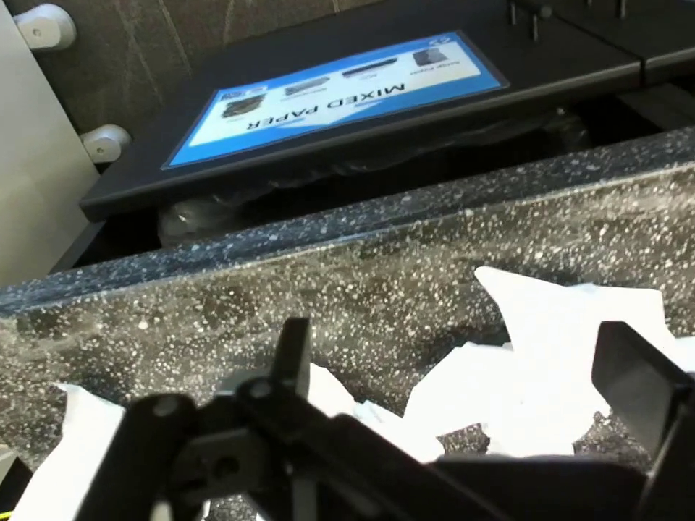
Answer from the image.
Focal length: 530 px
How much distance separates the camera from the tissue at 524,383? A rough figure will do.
The tissue at 524,383 has a depth from the camera of 10 inches.

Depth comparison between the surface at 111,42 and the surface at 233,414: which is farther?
Of the surface at 111,42 and the surface at 233,414, the more distant from the viewpoint is the surface at 111,42.

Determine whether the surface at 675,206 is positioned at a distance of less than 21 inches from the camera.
yes

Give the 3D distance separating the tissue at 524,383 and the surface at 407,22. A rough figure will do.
The distance from the tissue at 524,383 to the surface at 407,22 is 23 inches.

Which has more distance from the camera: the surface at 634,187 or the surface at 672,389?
Between the surface at 634,187 and the surface at 672,389, the one that lies farther from the camera is the surface at 634,187.

